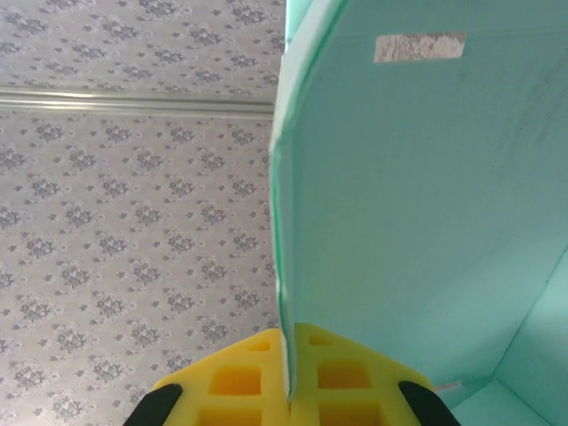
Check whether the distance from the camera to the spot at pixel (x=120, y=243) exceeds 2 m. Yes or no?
no
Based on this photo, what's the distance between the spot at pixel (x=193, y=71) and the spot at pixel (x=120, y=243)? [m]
0.359
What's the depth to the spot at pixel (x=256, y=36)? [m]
0.559
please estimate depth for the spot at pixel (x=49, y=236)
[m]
0.654
